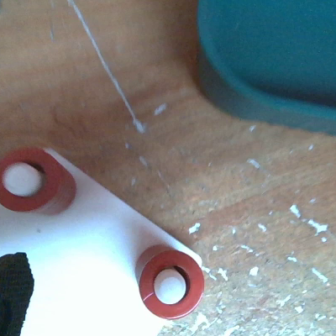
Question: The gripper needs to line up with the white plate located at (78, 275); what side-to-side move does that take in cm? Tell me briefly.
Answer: Estimate: 6.3 centimeters left.

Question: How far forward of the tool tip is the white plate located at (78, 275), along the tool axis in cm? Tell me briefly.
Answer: 6.7 centimeters more.

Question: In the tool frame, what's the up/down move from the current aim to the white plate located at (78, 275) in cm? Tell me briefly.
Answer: 7.3 centimeters down in the wrist view.

